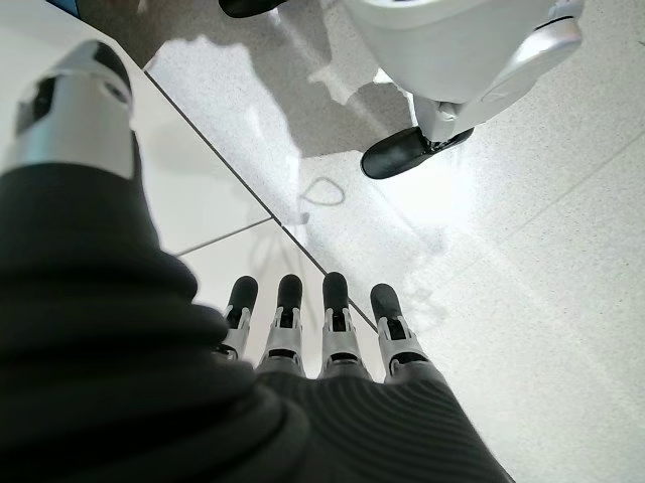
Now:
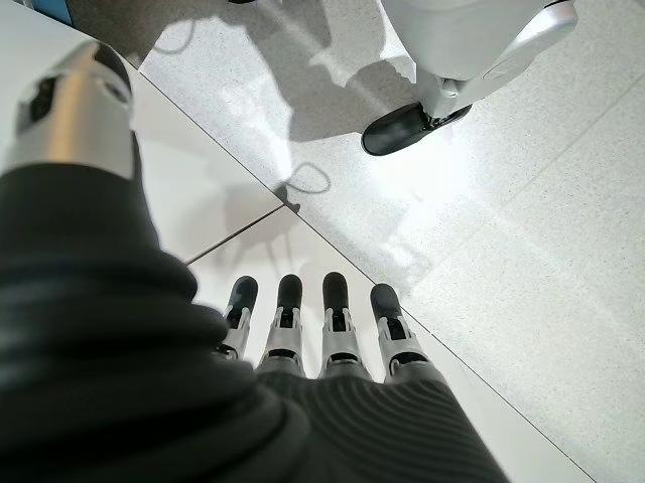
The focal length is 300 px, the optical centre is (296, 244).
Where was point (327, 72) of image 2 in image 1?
[329, 90]
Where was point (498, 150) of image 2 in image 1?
[497, 186]
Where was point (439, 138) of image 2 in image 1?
[440, 164]
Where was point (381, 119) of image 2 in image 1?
[381, 142]
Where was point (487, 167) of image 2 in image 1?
[485, 202]
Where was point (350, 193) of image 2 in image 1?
[342, 213]
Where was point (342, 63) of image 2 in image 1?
[346, 82]
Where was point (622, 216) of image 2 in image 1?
[622, 267]
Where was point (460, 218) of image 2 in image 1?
[453, 251]
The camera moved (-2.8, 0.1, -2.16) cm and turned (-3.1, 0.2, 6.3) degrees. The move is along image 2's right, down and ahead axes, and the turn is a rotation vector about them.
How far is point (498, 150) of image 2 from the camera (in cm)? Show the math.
Same point in image 1: (497, 186)
Lens distortion: small
Without the rotation = (497, 186) rotated by (3.1, -0.2, -6.3) degrees = (490, 147)
Parallax in x = 490 − 498 = -8 px, too small to triangulate
Estimated depth ≈ 53.4 cm
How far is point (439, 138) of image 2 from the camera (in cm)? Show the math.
Same point in image 1: (440, 164)
Lens distortion: small
Without the rotation = (440, 164) rotated by (3.1, -0.2, -6.3) degrees = (431, 131)
Parallax in x = 431 − 439 = -8 px, too small to triangulate
Estimated depth ≈ 54.3 cm
